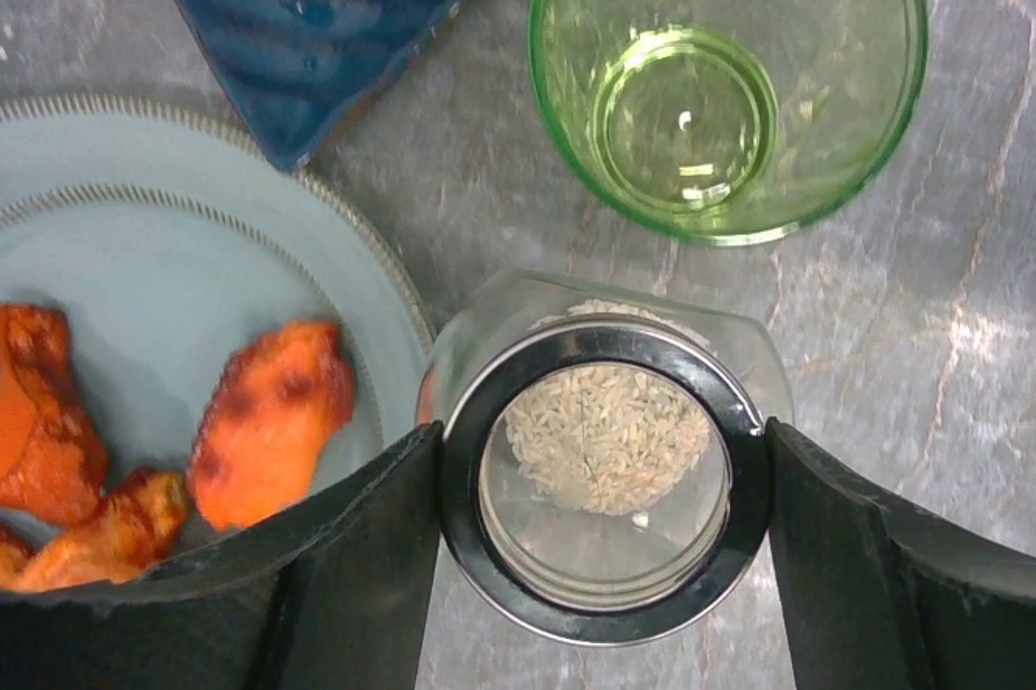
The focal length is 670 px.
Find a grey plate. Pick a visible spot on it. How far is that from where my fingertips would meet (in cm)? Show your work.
Where the fingertips would meet: at (606, 441), depth: about 14.9 cm
Grey plate: at (128, 219), depth: about 21.7 cm
Ahead = object depth - fingertip depth = 21.7 - 14.9 = 6.8 cm
Right of the fingertips: about -15.8 cm
Down from the fingertips: about -6.3 cm
Straight-line distance = sqrt(ahead^2 + right^2 + down^2) = sqrt(6.8^2 + (-15.8)^2 + (-6.3)^2) = 18.3 cm
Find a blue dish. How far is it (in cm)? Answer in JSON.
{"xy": [311, 42], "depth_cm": 20.4}
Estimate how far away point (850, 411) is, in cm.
24.0
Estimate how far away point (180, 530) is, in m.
0.224
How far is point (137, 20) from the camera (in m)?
0.219
